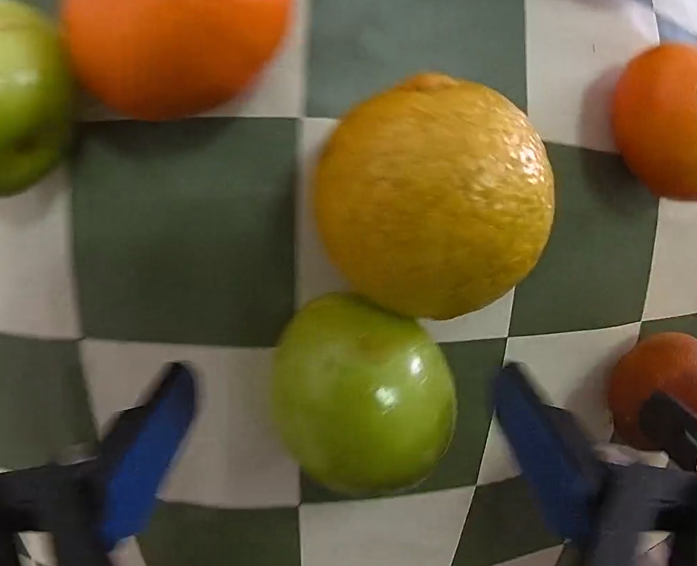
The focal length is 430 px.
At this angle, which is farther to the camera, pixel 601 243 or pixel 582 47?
pixel 601 243

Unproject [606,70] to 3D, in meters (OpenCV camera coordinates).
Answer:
(0.102, -0.080, 0.128)

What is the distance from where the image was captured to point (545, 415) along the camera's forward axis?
0.09 metres

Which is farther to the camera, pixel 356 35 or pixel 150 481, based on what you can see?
pixel 356 35

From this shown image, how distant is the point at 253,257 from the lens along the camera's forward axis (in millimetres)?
126

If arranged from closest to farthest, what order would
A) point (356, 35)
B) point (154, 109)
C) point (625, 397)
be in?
point (154, 109), point (356, 35), point (625, 397)

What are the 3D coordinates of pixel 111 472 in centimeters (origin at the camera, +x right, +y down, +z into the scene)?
(-4.5, 3.7, 6.6)

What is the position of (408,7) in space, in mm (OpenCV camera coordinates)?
(20, -86, 113)

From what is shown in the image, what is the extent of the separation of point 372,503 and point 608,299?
128 millimetres

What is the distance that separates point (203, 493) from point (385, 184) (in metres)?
0.14

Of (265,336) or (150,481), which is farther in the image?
(265,336)

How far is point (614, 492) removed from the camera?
0.06 meters

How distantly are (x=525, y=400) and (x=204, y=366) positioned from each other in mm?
98

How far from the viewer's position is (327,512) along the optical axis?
0.16 m

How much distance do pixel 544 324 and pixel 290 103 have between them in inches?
4.71

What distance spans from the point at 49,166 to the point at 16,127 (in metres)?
0.02

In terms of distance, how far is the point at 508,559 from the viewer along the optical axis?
189mm

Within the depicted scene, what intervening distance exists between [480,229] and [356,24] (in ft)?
0.26

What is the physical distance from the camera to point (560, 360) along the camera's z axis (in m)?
0.16

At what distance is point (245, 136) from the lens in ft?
0.38

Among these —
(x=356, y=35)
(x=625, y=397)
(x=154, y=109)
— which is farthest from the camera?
(x=625, y=397)

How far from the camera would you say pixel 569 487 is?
0.07 meters

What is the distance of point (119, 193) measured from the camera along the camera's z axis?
0.375 ft
